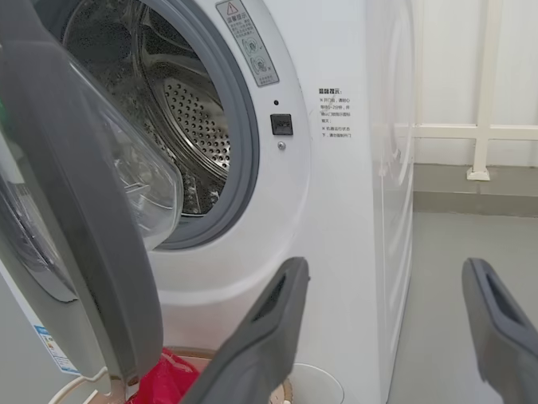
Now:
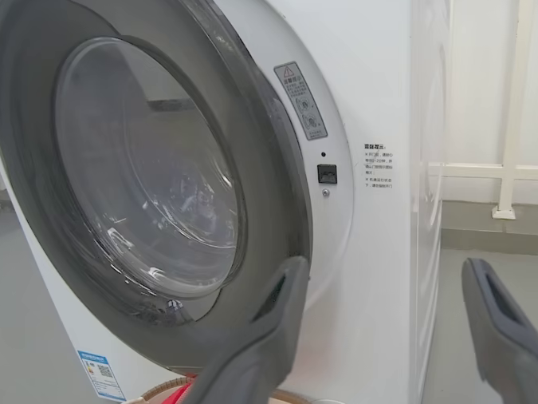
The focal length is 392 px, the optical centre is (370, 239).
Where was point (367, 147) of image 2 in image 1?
[321, 92]
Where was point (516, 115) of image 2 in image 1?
[490, 72]
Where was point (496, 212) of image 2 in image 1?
[470, 174]
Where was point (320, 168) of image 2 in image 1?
[274, 118]
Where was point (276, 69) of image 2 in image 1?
[218, 5]
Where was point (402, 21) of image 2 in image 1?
out of view
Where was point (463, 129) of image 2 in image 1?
[436, 88]
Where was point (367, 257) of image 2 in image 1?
[328, 214]
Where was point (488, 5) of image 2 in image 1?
out of view
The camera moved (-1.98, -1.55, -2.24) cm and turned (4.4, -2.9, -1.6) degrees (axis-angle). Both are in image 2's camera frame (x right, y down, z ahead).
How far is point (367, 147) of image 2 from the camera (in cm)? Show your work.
Same point in image 1: (321, 92)
Lens distortion: small
With the camera's turn undone = (321, 92) rotated by (-4.4, 2.9, 1.6) degrees = (346, 125)
Parallax in y = 125 - 147 = -22 px
Pixels from centre = 125 - 239 = -114 px
Depth = (focal length * move down - pixels from centre * move ahead) / parallax = (392 * (-1.55) - (-114) * (-2.24)) / (-22) = (-607.6 - 255.36) / (-22) = -862.96 / (-22) = 39.2 cm
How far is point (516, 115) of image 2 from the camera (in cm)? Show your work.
Same point in image 1: (490, 72)
Lens distortion: small
With the camera's turn undone = (490, 72) rotated by (-4.4, 2.9, 1.6) degrees = (512, 108)
Parallax in y = 108 - 115 = -7 px, too small to triangulate
Estimated depth ≈ 117.7 cm
